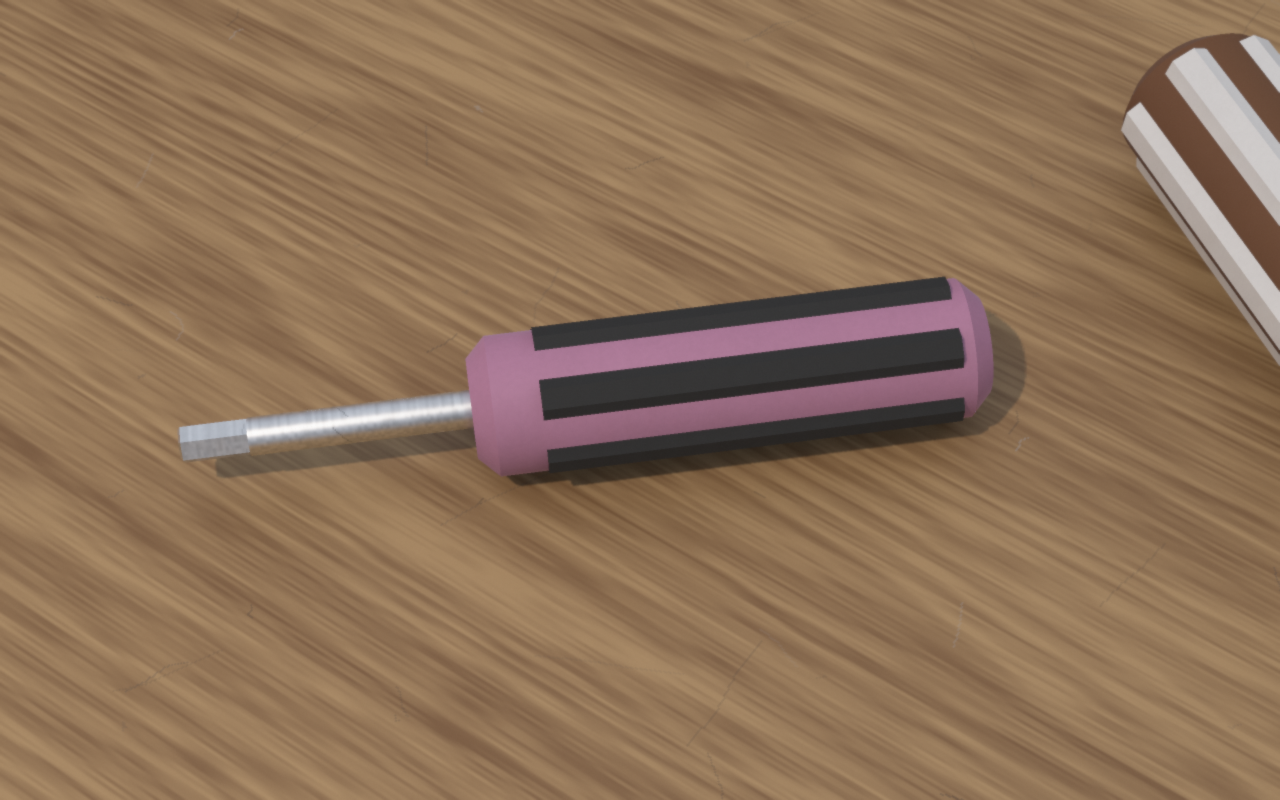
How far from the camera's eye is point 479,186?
405 millimetres

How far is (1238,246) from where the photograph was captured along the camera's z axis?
369 mm

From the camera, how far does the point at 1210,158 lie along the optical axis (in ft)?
1.23

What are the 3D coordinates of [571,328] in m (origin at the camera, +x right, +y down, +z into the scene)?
(-0.010, -0.010, 0.358)

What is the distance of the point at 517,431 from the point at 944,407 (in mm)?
62

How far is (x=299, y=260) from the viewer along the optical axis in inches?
15.60

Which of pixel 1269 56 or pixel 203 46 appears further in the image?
pixel 203 46

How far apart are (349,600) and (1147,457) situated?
0.12m

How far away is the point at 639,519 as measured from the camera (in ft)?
1.20

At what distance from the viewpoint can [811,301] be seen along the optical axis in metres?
0.36

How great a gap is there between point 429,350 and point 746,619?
0.226 ft

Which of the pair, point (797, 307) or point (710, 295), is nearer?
point (797, 307)

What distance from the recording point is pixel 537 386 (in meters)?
0.35

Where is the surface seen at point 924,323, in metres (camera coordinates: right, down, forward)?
(0.041, -0.011, 0.358)

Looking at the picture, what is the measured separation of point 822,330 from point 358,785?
92mm

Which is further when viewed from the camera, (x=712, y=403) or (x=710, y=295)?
(x=710, y=295)

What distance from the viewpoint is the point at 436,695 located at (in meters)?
0.35
